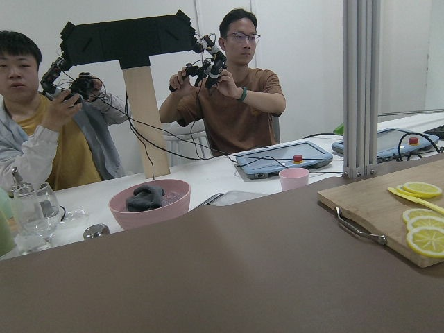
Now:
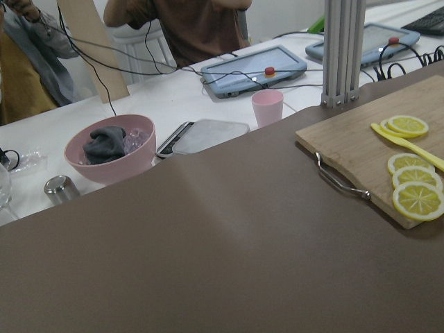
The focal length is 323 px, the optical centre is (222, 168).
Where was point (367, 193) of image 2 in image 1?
[383, 237]
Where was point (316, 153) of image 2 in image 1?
[335, 208]
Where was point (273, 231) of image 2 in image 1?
[292, 264]
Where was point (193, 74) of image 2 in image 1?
[228, 160]
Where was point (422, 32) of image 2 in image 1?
[441, 136]
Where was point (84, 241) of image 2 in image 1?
[116, 264]
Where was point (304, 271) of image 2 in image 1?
[320, 297]
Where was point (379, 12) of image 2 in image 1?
[402, 122]
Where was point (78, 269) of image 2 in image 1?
[106, 284]
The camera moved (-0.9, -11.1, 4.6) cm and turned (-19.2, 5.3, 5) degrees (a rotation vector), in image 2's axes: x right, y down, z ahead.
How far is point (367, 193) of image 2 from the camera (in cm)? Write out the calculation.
In image 1: (383, 237)
Lens distortion: small
Corrected for the turn = (383, 237) rotated by (19.2, -5.3, -5) degrees = (347, 115)
Shift in y = 115 - 193 = -78 px
Pixels from centre = 115 - 168 = -53 px
Depth = (focal length · move down - pixels from centre · move ahead) / shift = (323 · (-11.1) - (-53) · 4.6) / (-78) = (-3585.3 - (-243.8)) / (-78) = -3341.5 / (-78) = 42.8 cm
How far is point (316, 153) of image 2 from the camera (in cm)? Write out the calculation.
In image 1: (335, 208)
Lens distortion: small
Corrected for the turn = (335, 208) rotated by (19.2, -5.3, -5) degrees = (302, 90)
Shift in y = 90 - 153 = -63 px
Pixels from centre = 90 - 168 = -78 px
Depth = (focal length · move down - pixels from centre · move ahead) / shift = (323 · (-11.1) - (-78) · 4.6) / (-63) = (-3585.3 - (-358.8)) / (-63) = -3226.5 / (-63) = 51.2 cm
